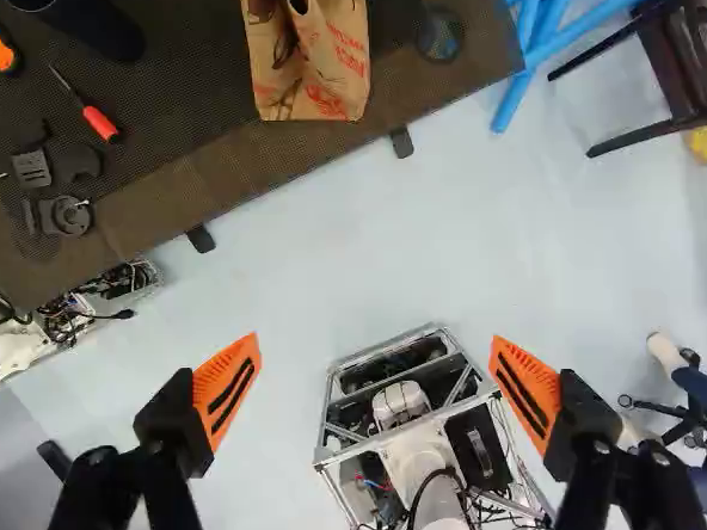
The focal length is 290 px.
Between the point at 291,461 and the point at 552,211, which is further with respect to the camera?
the point at 291,461

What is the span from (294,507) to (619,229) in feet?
6.907

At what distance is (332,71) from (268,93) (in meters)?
0.153

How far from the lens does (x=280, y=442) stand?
1.369 meters

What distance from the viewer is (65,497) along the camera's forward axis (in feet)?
0.292

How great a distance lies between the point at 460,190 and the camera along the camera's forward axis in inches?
46.92

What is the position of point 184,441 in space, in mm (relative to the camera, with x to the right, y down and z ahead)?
(-66, 69, 111)

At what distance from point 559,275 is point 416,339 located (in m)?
0.736

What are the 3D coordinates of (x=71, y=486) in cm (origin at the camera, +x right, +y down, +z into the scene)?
(-9.3, 7.3, 9.2)

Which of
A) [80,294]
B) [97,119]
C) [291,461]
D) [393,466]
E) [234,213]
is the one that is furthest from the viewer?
[291,461]

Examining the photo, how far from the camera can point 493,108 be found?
114.4 cm

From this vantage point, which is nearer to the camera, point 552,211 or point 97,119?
point 97,119

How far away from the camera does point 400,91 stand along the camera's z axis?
53.4cm

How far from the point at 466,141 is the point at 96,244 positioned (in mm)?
1215

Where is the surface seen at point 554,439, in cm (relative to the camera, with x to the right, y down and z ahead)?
(8.2, 7.1, 10.5)

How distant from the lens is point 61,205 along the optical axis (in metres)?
0.553

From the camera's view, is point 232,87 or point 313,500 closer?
point 232,87

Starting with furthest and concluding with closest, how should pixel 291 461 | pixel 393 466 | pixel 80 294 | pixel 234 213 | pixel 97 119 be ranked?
pixel 291 461 → pixel 234 213 → pixel 80 294 → pixel 393 466 → pixel 97 119

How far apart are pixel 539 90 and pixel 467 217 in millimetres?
583

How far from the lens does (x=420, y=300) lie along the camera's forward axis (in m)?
1.265

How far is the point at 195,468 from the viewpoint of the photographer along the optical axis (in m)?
0.115

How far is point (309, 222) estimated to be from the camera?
1.211 meters

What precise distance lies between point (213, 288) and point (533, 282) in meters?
1.423
